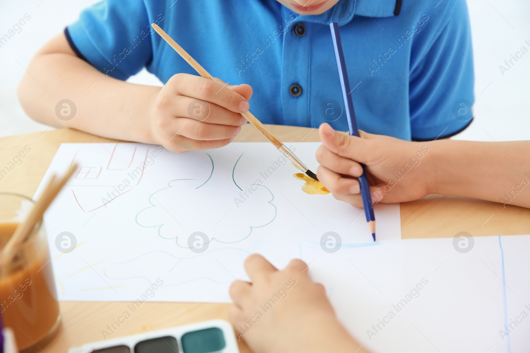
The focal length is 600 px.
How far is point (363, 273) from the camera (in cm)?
38.0
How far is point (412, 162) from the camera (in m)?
0.437
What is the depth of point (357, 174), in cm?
42.5
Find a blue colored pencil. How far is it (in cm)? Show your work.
Pixel: (352, 124)
Opposite edges: (333, 22), (374, 240)
Size in pixels = √((374 - 333)² + (240 - 22)²) = 222 px
Actual size ≈ 15.9 cm
Distance from the camera = focal length × actual size / size in pixels = 600 × 15.9 / 222 = 43.0 cm
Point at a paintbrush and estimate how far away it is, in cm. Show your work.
Pixel: (246, 113)
Opposite edges: (152, 23), (316, 179)
Size in pixels = √((316 - 152)² + (179 - 23)²) = 226 px
Actual size ≈ 16.8 cm
Distance from the camera = focal length × actual size / size in pixels = 600 × 16.8 / 226 = 44.6 cm
